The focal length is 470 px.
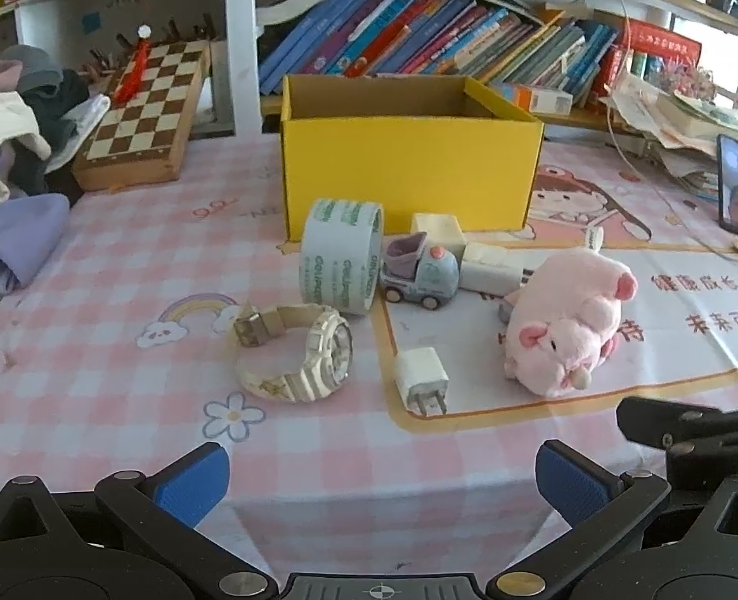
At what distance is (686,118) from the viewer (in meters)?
0.574

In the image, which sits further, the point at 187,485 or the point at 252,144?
the point at 252,144

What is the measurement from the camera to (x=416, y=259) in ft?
1.126

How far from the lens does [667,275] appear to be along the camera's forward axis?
419 mm

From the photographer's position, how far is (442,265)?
34.5cm

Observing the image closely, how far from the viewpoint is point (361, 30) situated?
678mm

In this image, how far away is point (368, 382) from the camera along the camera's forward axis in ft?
0.991

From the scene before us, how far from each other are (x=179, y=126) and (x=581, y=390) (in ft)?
1.783

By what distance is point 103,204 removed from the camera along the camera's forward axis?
508mm

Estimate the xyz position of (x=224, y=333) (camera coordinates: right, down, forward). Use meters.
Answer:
(-0.106, 0.023, 0.335)

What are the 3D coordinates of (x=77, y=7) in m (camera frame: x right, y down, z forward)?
(-0.613, -0.622, 0.711)

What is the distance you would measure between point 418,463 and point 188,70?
61.9 centimetres

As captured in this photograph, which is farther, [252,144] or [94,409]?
[252,144]

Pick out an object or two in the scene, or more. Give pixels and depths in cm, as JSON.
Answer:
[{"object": "yellow box", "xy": [407, 173], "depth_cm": 40.7}, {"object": "bench", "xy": [84, 287], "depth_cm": 37.9}]

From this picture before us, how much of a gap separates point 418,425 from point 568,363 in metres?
0.098

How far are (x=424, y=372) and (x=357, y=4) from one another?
25.33 inches

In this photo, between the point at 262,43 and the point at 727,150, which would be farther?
the point at 262,43

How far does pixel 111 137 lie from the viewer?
530mm
